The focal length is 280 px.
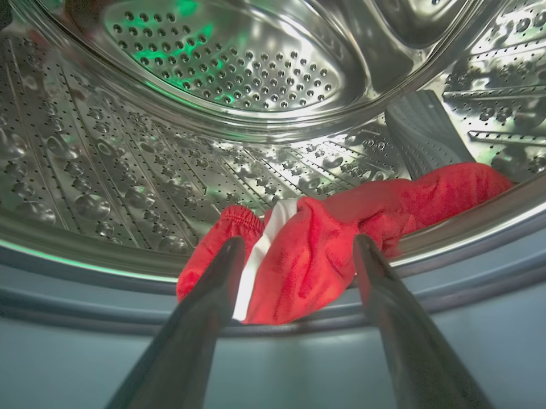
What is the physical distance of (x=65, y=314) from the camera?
0.158m

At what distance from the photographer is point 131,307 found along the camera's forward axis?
0.553 feet

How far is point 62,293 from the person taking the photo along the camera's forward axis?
0.525 ft

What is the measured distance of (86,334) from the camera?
0.158m

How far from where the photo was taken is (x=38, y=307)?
0.501 feet
